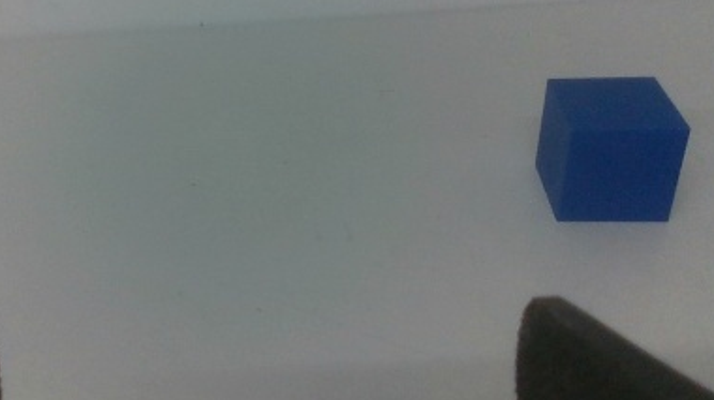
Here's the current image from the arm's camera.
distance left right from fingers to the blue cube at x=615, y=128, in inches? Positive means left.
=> -6.6
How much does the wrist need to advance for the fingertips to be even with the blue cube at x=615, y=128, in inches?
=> 10.1
